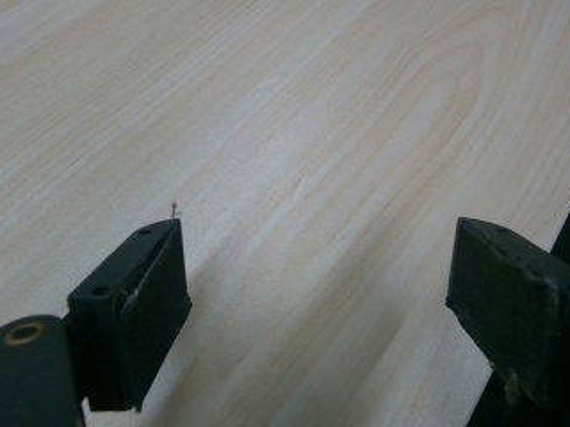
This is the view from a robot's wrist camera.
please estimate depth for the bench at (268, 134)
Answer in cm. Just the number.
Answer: 13.7
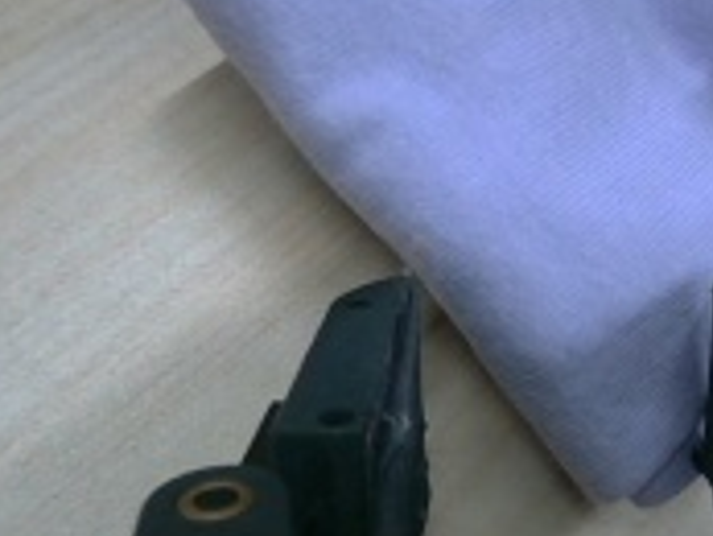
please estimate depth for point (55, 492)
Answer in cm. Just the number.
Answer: 10.2
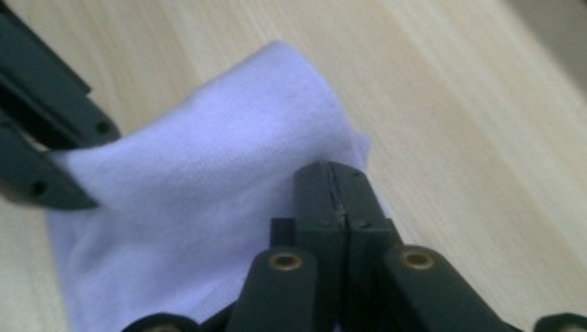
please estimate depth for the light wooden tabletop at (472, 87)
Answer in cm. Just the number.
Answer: 14.9
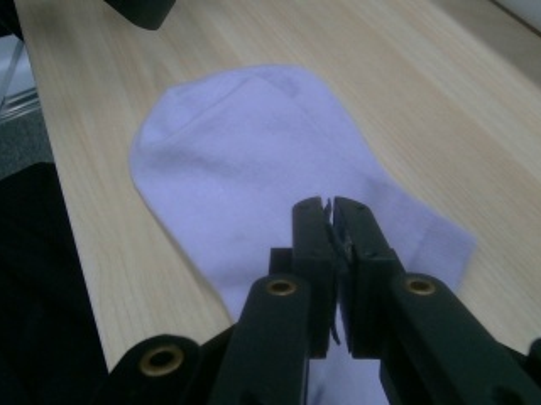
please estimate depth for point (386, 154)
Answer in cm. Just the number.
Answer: 17.0
